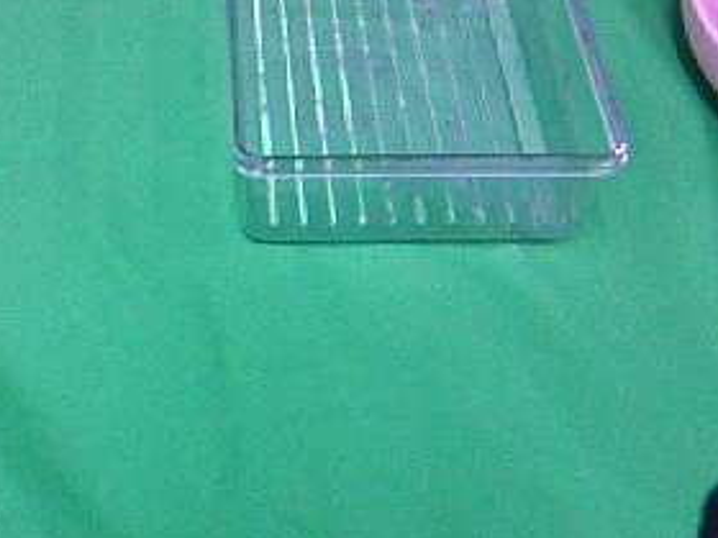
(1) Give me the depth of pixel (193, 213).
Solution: 46.4 centimetres
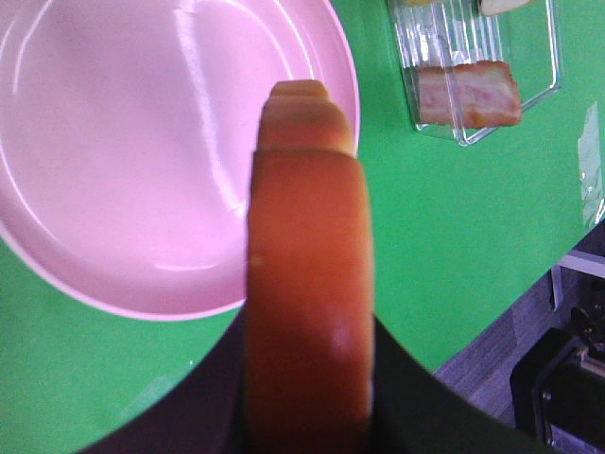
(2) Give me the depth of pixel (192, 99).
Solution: 26.5 centimetres
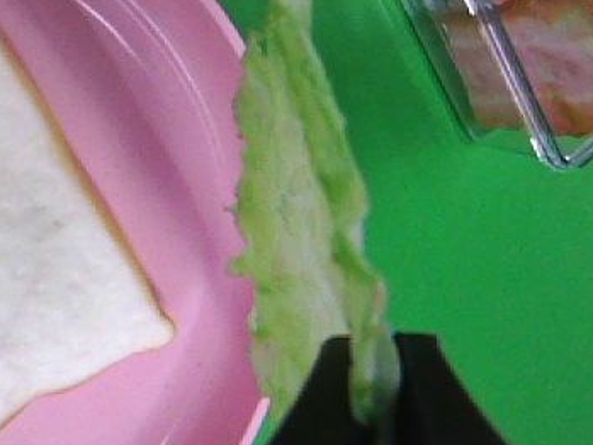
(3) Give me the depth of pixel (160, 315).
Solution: 23.6 centimetres
